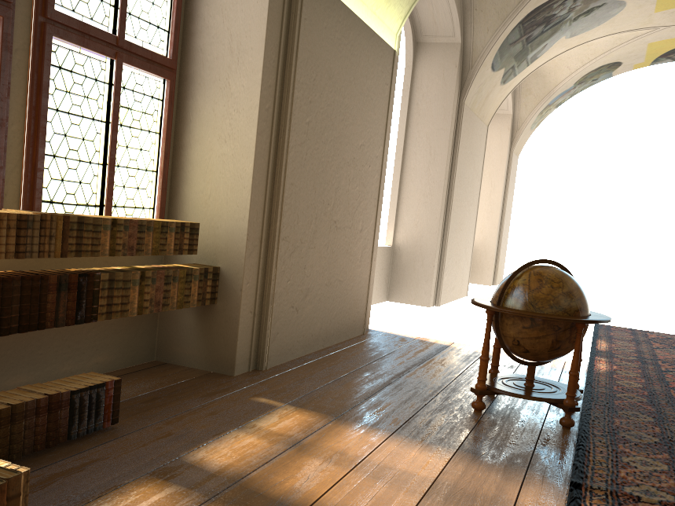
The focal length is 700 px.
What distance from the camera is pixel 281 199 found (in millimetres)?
6993

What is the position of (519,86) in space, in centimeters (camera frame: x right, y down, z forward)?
(536, -490, 2065)

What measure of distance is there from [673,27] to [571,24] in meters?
4.16

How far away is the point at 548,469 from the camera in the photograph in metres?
4.88

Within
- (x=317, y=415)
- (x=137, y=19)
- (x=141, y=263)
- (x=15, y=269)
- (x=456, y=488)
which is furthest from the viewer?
(x=141, y=263)

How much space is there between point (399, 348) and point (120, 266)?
4349 millimetres

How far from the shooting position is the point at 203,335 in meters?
6.80

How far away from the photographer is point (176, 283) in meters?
6.05

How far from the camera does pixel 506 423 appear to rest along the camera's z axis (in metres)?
5.99

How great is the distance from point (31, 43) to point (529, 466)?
4721mm

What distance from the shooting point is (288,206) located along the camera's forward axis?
23.5 ft

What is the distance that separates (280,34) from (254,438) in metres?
3.88

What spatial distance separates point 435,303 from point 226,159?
8521 mm

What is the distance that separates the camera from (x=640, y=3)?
51.6 ft

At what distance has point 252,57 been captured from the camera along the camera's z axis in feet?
21.5

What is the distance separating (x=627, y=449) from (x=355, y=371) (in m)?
2.91

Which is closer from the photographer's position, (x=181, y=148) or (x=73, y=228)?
(x=73, y=228)

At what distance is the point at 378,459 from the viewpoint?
4752 millimetres

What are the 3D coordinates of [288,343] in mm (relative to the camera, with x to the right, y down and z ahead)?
(-529, 987, 7554)

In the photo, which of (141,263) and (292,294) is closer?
(141,263)

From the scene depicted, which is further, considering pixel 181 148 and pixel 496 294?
pixel 181 148

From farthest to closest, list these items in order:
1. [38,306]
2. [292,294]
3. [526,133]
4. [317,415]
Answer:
[526,133] > [292,294] > [317,415] > [38,306]

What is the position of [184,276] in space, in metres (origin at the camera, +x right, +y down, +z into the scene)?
(-1.35, 0.21, 6.16)
